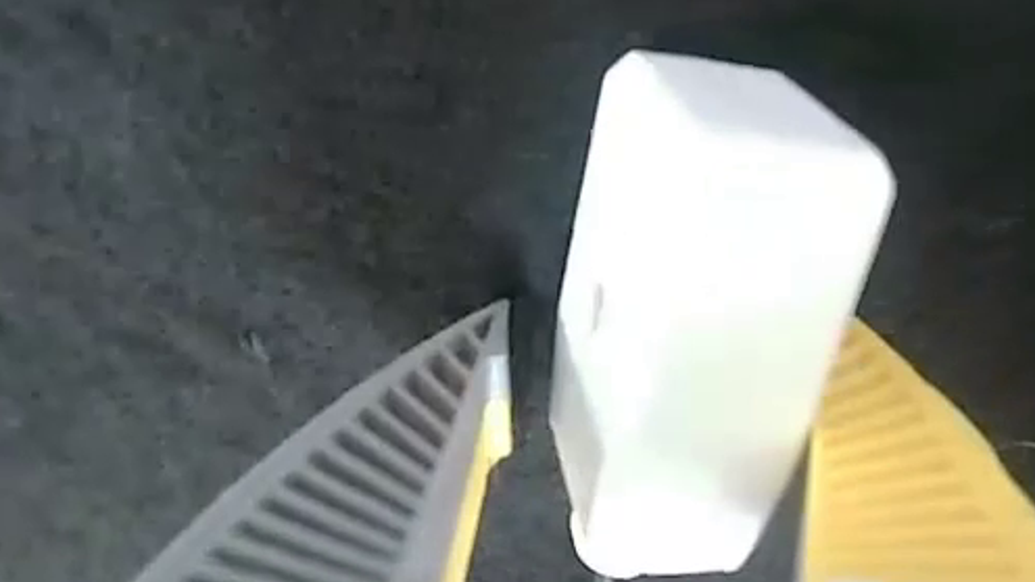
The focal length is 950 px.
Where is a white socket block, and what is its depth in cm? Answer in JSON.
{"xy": [731, 207], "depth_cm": 8.0}
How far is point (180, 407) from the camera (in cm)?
12.8
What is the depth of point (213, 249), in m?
0.12
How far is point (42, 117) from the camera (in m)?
0.11
